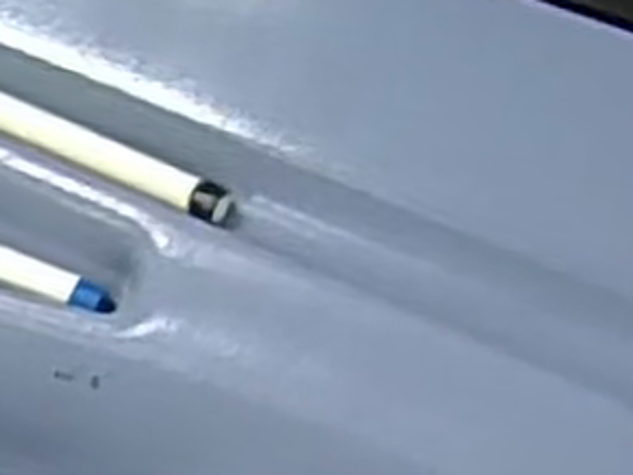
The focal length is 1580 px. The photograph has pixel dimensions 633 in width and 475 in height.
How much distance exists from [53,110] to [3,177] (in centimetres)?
2.1

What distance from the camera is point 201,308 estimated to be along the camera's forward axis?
1.201 feet

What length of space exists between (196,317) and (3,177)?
6.0 centimetres

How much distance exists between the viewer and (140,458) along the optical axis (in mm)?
378

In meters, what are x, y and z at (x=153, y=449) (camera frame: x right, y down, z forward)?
(-0.038, 0.050, 0.375)

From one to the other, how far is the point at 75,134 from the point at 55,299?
0.041 m

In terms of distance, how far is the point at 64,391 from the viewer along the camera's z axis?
372mm

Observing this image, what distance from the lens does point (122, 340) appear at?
1.201 feet

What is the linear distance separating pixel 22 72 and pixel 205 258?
7.0cm

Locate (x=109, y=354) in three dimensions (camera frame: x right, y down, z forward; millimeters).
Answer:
(-48, 27, 367)

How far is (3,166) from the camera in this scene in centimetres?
38.0

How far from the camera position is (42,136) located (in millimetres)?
381

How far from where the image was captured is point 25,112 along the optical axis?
0.385m

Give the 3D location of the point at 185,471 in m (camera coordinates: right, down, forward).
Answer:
(-0.031, 0.055, 0.376)

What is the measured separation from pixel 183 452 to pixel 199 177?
0.064 meters

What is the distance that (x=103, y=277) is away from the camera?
37.1 cm

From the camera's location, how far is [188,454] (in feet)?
1.225
